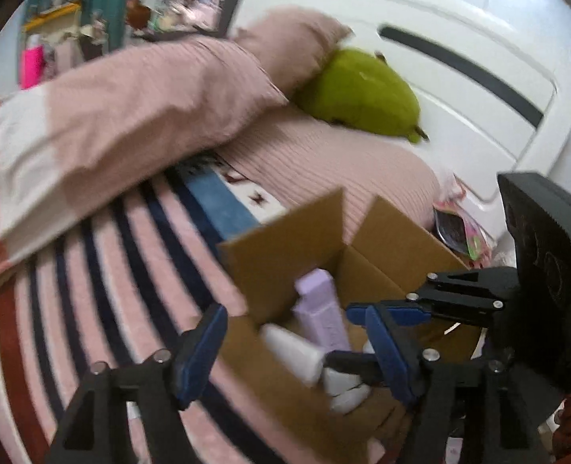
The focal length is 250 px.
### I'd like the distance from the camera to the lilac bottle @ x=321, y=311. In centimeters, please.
24.0 centimeters

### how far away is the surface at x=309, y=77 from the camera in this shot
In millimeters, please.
496 millimeters

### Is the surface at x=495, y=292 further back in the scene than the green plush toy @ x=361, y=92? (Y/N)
N

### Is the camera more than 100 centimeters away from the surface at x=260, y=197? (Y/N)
N

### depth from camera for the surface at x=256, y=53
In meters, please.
0.391 meters

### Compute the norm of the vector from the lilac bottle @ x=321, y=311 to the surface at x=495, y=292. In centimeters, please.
16.8 centimeters

